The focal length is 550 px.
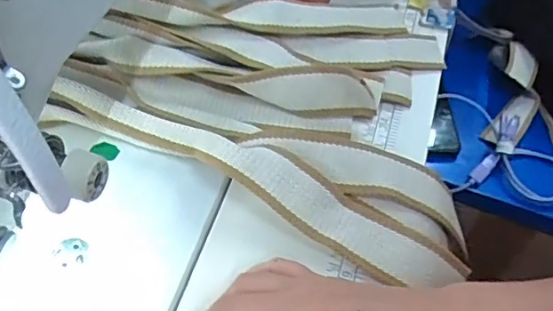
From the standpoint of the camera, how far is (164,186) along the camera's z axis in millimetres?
371

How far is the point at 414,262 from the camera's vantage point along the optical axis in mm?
325

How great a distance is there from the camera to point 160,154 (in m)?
0.373

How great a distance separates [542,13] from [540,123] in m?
0.135

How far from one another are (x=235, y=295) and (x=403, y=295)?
0.083 meters

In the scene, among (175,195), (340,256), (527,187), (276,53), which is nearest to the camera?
(340,256)

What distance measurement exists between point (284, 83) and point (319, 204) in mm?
99

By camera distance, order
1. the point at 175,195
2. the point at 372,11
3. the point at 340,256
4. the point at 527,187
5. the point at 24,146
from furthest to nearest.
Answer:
the point at 527,187, the point at 372,11, the point at 175,195, the point at 340,256, the point at 24,146

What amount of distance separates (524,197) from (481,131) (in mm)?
94

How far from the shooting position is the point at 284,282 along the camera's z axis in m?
0.280

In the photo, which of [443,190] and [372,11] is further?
[372,11]

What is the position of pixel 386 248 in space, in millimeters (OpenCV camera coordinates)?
(65, 55, 329)

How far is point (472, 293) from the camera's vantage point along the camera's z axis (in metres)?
0.285

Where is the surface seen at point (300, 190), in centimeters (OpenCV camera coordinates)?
(1.4, 2.1, 33.4)

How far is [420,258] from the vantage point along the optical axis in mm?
326

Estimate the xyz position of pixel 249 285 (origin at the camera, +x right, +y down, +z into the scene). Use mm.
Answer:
(-14, 66, 278)

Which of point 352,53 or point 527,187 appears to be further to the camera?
point 527,187

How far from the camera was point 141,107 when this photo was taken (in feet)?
1.252

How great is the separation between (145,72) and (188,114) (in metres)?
0.043

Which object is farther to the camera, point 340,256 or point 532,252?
point 532,252

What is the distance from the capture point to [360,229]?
1.098ft

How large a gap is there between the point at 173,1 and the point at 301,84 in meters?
0.110

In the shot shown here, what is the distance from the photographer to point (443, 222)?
0.357 m
